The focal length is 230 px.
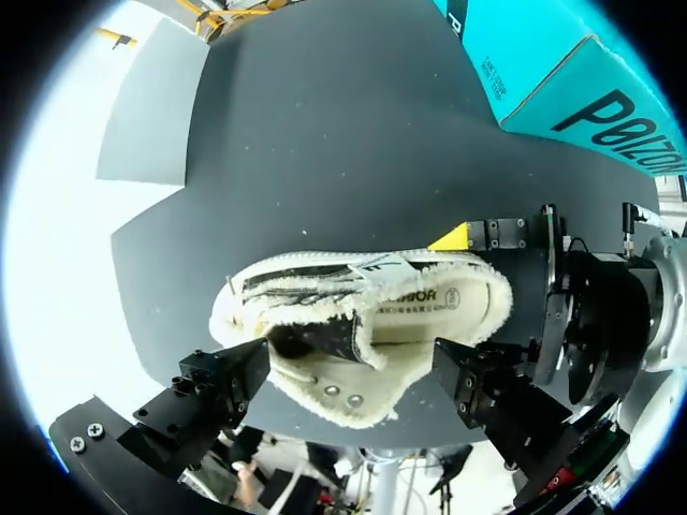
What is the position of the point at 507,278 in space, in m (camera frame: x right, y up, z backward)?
(0.146, -0.013, -0.175)

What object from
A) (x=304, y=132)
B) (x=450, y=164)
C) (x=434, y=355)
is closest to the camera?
(x=434, y=355)

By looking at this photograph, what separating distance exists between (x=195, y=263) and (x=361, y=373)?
0.24 meters

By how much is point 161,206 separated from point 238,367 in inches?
13.09

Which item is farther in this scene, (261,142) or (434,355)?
(261,142)

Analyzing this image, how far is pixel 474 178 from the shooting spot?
170mm

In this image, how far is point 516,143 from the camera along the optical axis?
0.500ft

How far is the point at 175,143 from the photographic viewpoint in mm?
206

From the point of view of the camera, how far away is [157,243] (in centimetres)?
26.2

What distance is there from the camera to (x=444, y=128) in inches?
6.61

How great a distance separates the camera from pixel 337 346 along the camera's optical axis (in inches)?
5.23

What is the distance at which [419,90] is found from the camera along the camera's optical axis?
0.17 metres

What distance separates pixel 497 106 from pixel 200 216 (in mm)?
349

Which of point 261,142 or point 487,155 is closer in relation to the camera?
point 487,155

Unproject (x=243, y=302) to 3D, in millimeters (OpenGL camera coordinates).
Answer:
(-84, -30, -163)

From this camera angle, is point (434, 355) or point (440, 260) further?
point (440, 260)

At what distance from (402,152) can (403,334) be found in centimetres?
15.6

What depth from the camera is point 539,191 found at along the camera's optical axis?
15.5 cm

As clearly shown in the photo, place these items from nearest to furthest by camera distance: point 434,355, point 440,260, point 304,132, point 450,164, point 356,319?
point 434,355
point 356,319
point 440,260
point 450,164
point 304,132

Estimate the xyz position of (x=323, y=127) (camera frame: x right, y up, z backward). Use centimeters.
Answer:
(-2.6, 13.3, -19.0)

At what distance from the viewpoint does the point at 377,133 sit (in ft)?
0.60

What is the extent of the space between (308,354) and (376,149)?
18.3 centimetres

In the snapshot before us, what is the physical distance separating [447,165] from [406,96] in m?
0.08
